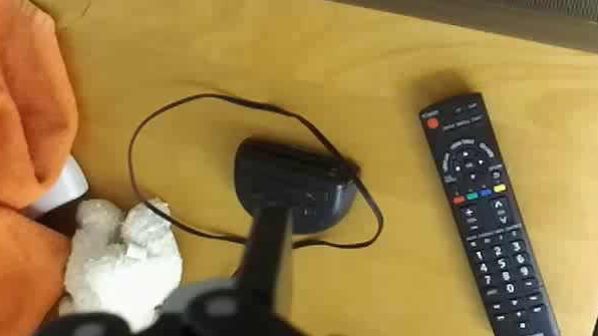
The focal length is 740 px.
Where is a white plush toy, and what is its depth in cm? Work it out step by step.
Position in the image: (123, 271)
Endpoints: (70, 254), (181, 276)
Apparent size = sqrt((181 - 70)**2 + (276 - 254)**2) = 113 px
Physical size ~ 9.1 cm
Distance = focal length * physical size / apparent size = 740 * 9.1 / 113 = 59.6 cm
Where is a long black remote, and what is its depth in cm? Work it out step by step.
Position in the image: (454, 118)
Endpoints: (461, 236), (521, 215)
Apparent size = sqrt((521 - 461)**2 + (236 - 215)**2) = 64 px
Physical size ~ 4.7 cm
Distance = focal length * physical size / apparent size = 740 * 4.7 / 64 = 54.3 cm
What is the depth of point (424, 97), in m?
0.571
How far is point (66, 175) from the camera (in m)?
0.626
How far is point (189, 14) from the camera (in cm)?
59.6
